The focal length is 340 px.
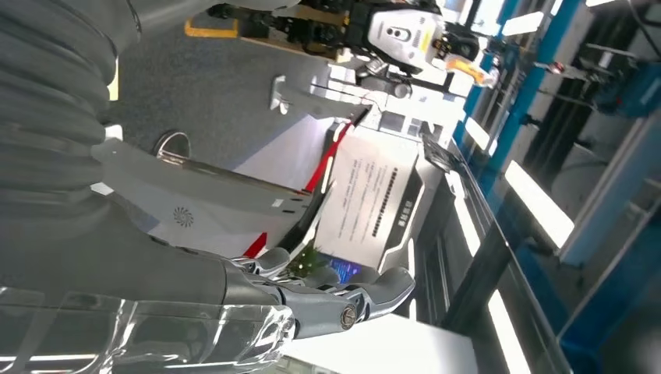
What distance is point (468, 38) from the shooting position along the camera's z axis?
1.641 m

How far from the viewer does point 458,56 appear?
160.3 centimetres

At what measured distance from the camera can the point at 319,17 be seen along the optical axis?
182.0 cm

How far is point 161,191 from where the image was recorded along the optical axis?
1301 millimetres

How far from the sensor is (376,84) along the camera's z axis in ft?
6.671

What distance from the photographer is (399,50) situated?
1.750m

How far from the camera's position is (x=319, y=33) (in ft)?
6.165

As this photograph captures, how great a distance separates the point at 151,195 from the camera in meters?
1.319

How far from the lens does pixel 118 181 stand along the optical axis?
1.328m
